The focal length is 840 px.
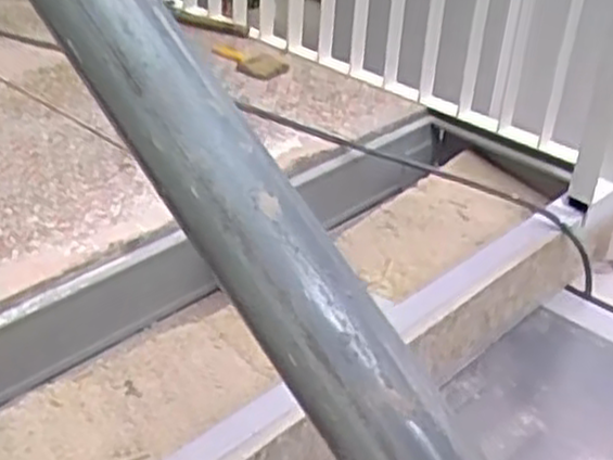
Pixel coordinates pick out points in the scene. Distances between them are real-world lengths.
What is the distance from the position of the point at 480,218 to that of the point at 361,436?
1.269 metres

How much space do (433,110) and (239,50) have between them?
429 millimetres

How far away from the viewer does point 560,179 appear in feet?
5.124

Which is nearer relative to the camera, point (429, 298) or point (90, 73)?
point (90, 73)

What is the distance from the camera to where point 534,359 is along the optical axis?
4.367 ft

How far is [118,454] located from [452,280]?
21.36 inches

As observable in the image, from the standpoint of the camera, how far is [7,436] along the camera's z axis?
1051 millimetres

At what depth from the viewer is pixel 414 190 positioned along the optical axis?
1.547 metres

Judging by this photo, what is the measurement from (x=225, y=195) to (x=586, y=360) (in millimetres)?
1159

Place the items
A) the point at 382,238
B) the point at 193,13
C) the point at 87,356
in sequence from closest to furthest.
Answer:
1. the point at 87,356
2. the point at 382,238
3. the point at 193,13

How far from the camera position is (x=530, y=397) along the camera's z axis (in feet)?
4.180

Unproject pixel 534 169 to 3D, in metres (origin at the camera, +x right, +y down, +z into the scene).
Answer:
(0.427, -0.113, 1.602)

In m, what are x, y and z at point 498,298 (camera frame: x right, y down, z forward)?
(0.300, 0.108, 1.332)

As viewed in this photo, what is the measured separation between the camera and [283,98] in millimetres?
1661

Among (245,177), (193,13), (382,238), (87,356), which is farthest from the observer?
(193,13)

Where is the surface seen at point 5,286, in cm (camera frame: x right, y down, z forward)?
(-41.0, 7.8, 113.2)

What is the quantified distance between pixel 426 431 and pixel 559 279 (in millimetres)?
1242

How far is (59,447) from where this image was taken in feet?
3.451

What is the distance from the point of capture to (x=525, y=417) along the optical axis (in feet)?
4.085

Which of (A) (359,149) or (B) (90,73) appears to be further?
(A) (359,149)

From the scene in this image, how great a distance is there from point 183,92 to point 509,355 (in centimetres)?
111.1

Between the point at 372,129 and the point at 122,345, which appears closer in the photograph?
the point at 122,345

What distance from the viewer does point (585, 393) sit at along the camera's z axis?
4.243 feet
